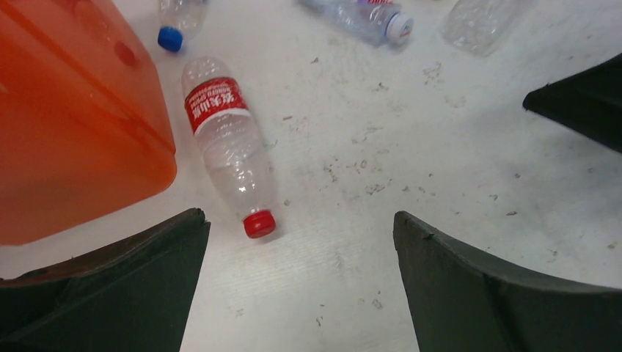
Going to the white cap near (403, 22) after the red cap near (260, 224), would the gripper head left or right?
Right
To stop the red-labelled bottle near (225, 128) from being pushed sideways into the white cap near (403, 22), which side of the red-labelled bottle near (225, 128) should a stopper go on, right or left, as the camera sees it?
Right
